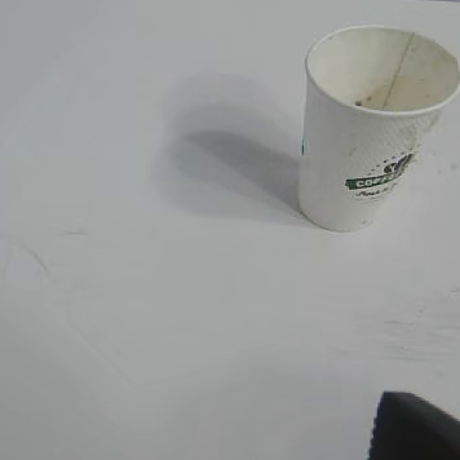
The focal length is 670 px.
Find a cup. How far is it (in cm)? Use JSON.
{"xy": [380, 127], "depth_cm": 36.7}
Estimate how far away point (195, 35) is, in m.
0.625
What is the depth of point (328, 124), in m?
0.389
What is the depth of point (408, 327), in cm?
41.9
